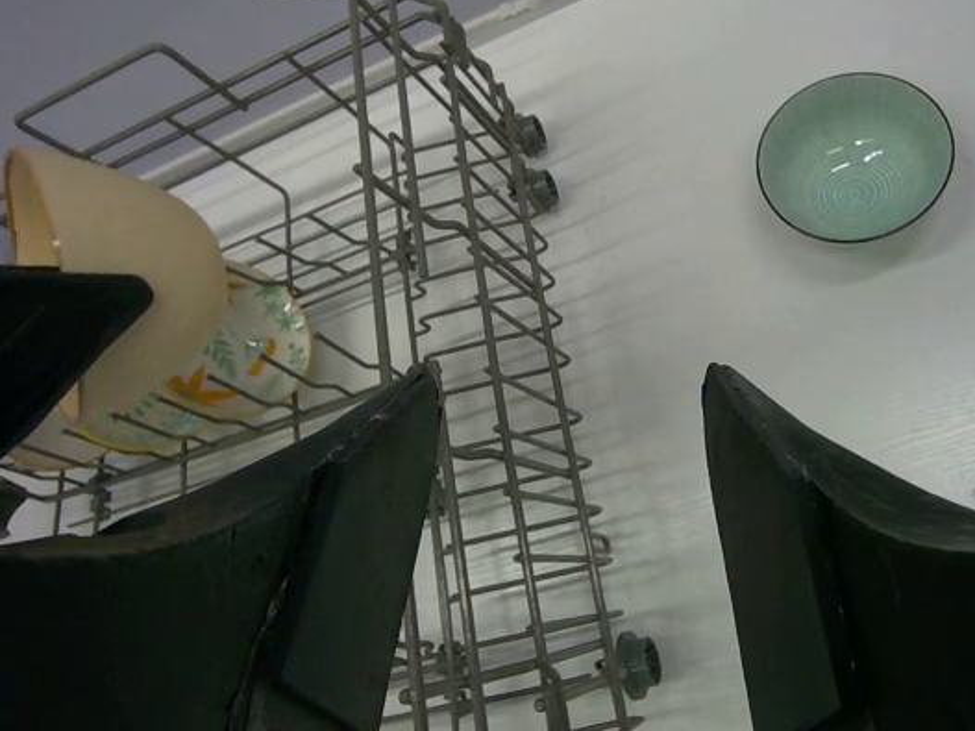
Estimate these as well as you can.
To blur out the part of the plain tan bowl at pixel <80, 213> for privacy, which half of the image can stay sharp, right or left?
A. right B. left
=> A
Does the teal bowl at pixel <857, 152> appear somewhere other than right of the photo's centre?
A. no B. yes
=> A
